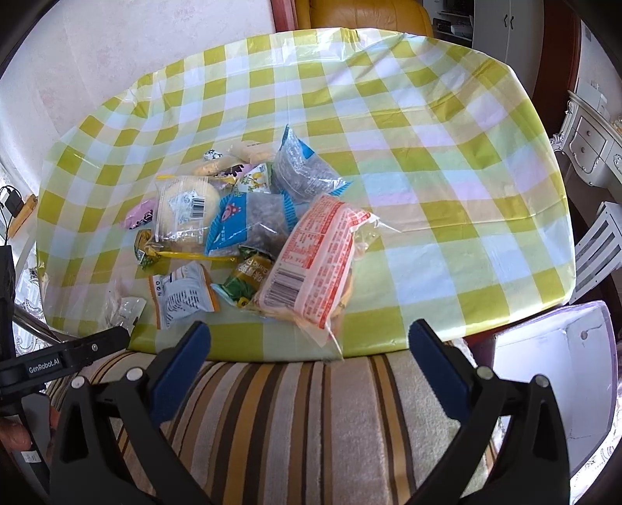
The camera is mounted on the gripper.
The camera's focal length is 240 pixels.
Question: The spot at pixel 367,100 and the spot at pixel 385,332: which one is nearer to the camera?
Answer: spot at pixel 385,332

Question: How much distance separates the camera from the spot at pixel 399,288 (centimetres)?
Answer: 19.2

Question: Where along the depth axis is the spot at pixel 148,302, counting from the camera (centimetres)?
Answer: 21.1

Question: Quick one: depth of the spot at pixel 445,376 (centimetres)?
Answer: 6.8

